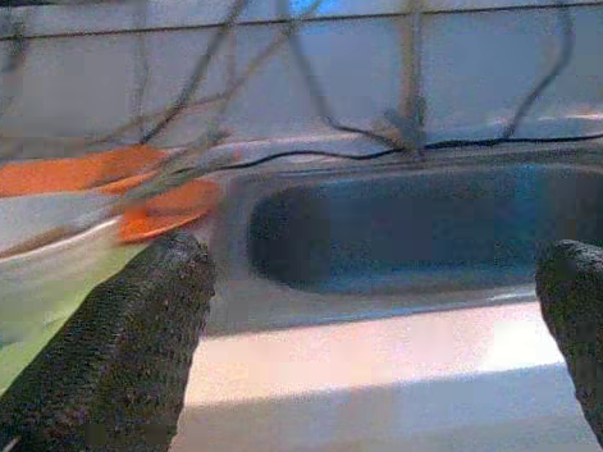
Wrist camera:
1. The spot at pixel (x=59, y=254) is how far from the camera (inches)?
Depth: 11.8in.
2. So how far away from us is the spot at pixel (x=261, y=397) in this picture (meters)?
Around 0.269m.
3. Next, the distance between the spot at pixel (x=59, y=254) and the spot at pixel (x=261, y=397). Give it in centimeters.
approx 14.0cm
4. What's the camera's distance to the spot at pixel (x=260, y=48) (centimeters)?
I'd say 68.3cm.
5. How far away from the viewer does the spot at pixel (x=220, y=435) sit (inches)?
It's roughly 10.6in from the lens.
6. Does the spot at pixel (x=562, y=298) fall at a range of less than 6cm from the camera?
Nope.
